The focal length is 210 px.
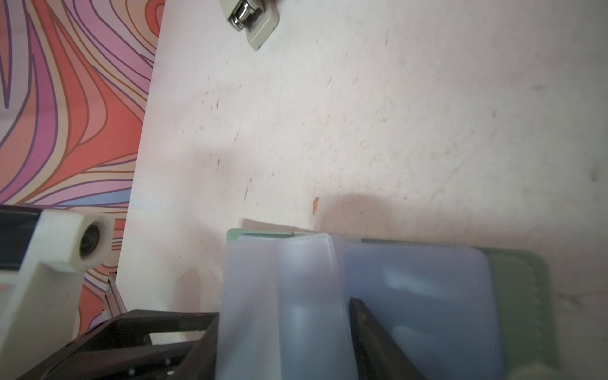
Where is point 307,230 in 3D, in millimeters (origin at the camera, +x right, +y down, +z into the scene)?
(10, 23, 127)

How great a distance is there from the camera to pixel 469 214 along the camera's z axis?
79 mm

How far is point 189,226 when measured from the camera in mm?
232

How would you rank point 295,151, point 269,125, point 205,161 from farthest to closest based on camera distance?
point 205,161
point 269,125
point 295,151

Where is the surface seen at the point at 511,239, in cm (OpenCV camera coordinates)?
(7.4, 1.6, 7.1)

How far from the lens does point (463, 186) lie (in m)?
0.081

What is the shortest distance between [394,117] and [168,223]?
0.906 feet

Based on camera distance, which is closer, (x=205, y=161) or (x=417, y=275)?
(x=417, y=275)

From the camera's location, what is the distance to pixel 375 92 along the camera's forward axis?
0.361 feet

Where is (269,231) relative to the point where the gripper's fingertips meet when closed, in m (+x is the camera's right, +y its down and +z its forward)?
(-0.015, -0.023, 0.054)

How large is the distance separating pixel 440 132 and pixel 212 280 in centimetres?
19.2

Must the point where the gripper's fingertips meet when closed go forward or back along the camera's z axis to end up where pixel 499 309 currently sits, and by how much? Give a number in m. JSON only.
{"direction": "back", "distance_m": 0.027}

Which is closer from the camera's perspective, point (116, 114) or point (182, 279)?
point (182, 279)

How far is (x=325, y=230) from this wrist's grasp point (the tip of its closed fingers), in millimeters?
43

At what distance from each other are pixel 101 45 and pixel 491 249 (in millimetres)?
624

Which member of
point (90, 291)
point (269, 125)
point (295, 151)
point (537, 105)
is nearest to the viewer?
point (537, 105)

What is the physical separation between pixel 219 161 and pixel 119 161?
0.381 metres

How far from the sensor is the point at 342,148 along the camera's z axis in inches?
4.66

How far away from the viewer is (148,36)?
0.466 m

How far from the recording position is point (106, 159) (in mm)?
435

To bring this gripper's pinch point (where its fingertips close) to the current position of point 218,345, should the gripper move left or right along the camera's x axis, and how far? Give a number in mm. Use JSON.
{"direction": "left", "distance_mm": 23}

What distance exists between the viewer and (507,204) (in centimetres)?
7.3

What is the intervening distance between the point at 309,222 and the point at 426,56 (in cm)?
9.5

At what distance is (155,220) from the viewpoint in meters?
0.307

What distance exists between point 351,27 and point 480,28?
0.064m

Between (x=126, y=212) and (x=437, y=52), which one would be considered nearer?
(x=437, y=52)

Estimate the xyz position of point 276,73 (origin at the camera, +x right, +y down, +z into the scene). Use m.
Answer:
(-0.012, -0.084, 0.166)
